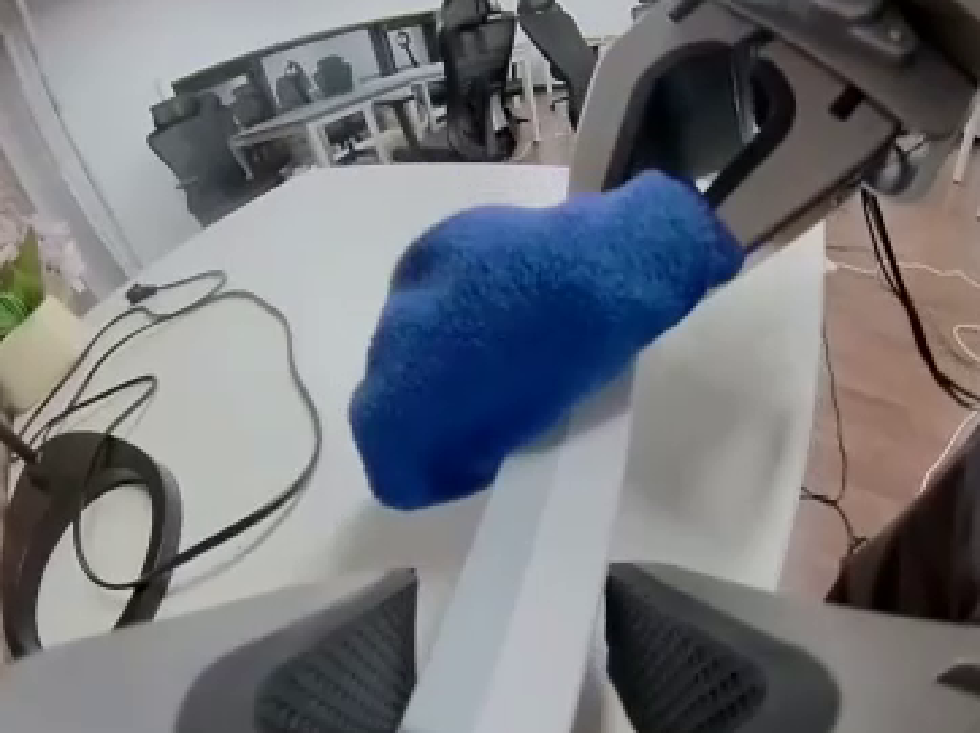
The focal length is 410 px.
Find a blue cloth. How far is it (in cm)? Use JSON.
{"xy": [515, 312], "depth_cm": 8.3}
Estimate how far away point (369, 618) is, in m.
0.067
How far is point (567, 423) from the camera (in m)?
0.098
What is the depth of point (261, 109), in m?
3.022
